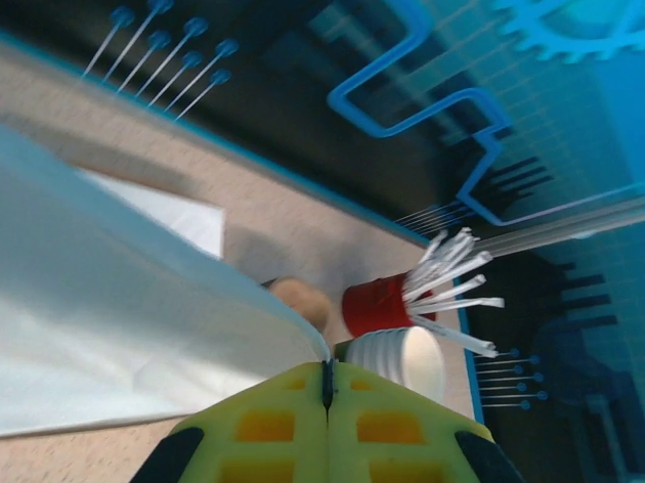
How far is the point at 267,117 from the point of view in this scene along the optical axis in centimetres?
52.2

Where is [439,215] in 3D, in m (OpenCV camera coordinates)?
(0.248, -0.055, 0.843)

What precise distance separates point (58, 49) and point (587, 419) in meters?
1.044

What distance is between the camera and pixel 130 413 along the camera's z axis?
0.311 m

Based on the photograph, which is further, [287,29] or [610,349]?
[610,349]

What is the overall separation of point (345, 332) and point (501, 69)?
1.377 ft

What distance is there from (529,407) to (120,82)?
3.156 ft

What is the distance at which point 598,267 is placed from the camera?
836 millimetres

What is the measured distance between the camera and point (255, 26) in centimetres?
39.5

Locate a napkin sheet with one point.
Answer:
(118, 332)

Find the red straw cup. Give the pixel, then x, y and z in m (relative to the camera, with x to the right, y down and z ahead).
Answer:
(380,306), at (0.085, 0.095, 0.586)

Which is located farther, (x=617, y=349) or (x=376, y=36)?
(x=617, y=349)

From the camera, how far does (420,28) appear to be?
410mm

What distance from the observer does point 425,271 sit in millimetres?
555

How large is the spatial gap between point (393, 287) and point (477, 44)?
1.066 ft

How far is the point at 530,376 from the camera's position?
2.868 feet

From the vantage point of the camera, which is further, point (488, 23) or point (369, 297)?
point (369, 297)

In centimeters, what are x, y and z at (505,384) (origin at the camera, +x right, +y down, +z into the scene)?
(41.7, 32.6, 90.5)

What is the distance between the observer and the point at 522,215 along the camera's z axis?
860 mm
